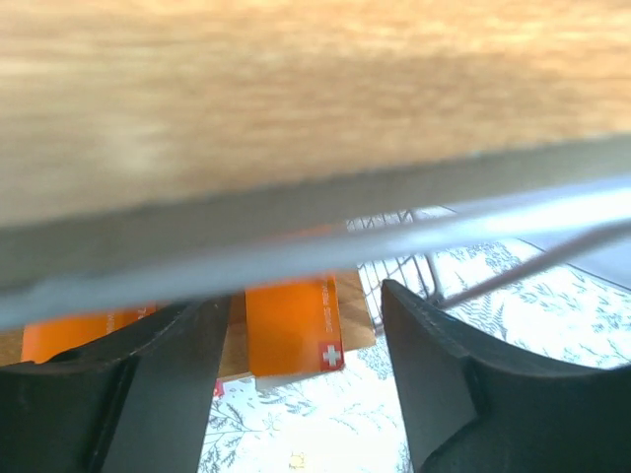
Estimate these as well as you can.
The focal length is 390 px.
**How far does the camera sit from the surface at x=441, y=439? In centimeters, please.**
8.4 cm.

**How far does the camera sit from the surface at x=45, y=356? In centimeters, please.**
13.3 cm.

**How far does the camera sit from the surface at x=518, y=361? In centimeters, please.**
7.2 cm.

**How far does the camera sit from the surface at x=282, y=408? In centimeters, please.**
39.9 cm.

